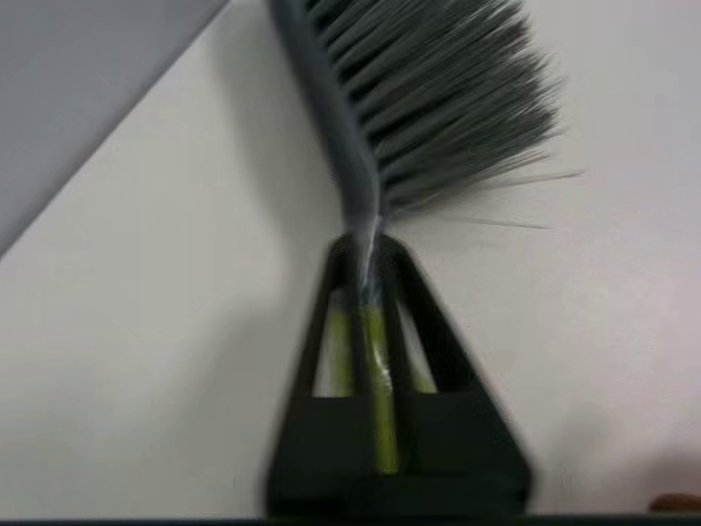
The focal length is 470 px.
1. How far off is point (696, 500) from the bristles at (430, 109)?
5.9 inches.
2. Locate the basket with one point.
I can't find the basket in this picture.
